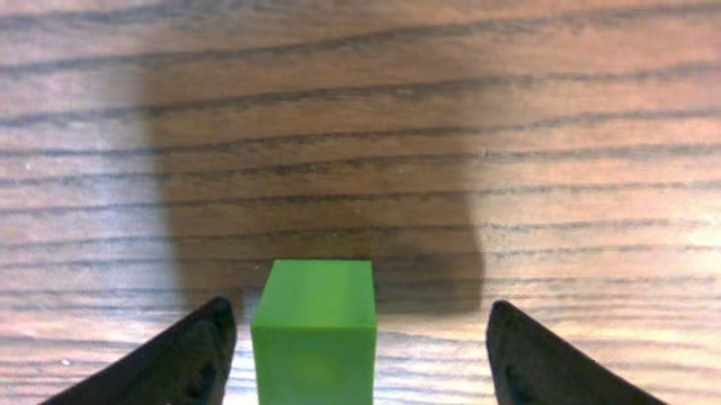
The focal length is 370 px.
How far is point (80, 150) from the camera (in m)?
0.09
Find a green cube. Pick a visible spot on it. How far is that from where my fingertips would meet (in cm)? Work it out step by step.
Where the fingertips would meet: at (359, 319), depth ≈ 9.9 cm
Green cube: at (313, 332), depth ≈ 7.5 cm
Ahead = object depth − fingertip depth = 7.5 − 9.9 = -2.4 cm
Right of the fingertips ≈ -1.0 cm
Down from the fingertips ≈ -0.5 cm
Total distance = √(ahead² + right² + down²) = √((-2.4)² + (-1.0)² + (-0.5)²) = 2.6 cm
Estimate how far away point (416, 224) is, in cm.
9.9
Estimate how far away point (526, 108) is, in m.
0.09
